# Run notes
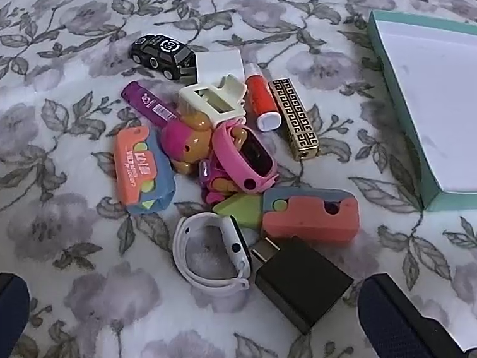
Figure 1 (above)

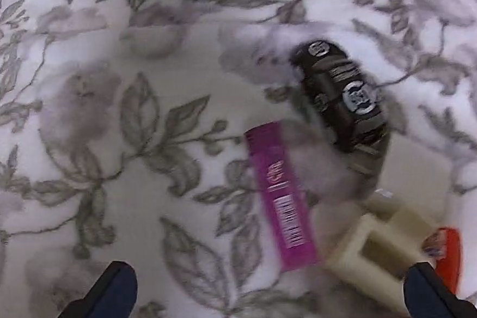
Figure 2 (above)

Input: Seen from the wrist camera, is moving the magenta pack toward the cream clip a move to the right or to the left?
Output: right
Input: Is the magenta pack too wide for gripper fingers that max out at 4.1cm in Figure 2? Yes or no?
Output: no
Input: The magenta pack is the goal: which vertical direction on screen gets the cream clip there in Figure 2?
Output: up
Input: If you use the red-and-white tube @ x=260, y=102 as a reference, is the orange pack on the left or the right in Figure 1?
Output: left
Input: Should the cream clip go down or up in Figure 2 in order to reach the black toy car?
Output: up
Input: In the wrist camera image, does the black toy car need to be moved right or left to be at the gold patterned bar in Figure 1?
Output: right
